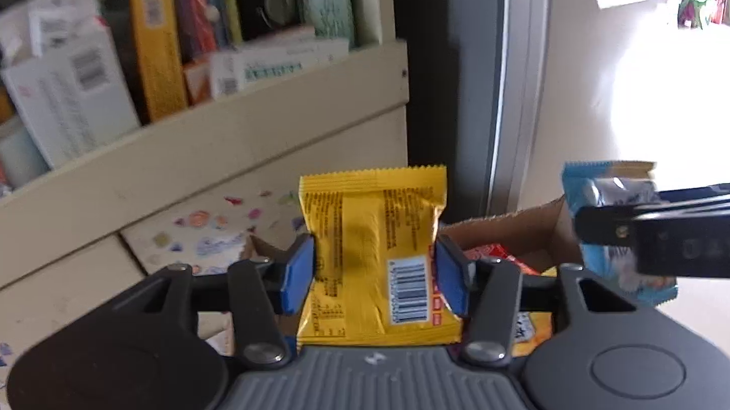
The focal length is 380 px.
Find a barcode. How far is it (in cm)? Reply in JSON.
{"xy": [408, 282], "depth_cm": 13.2}
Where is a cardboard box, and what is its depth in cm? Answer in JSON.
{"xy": [158, 55], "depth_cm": 22.4}
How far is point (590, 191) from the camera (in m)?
0.162
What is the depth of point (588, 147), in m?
0.410
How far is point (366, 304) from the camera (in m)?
0.128
